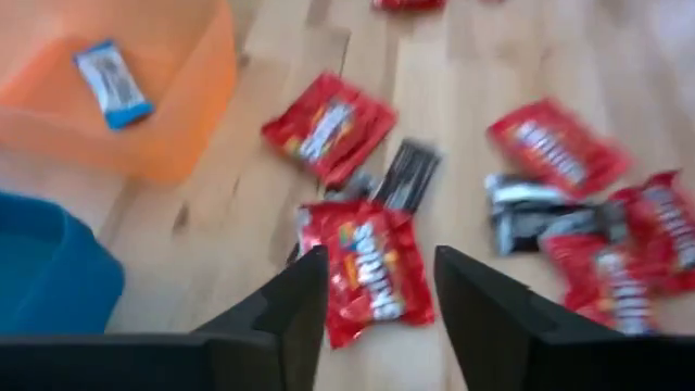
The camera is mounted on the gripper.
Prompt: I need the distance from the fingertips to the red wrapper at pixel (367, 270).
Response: 93 millimetres

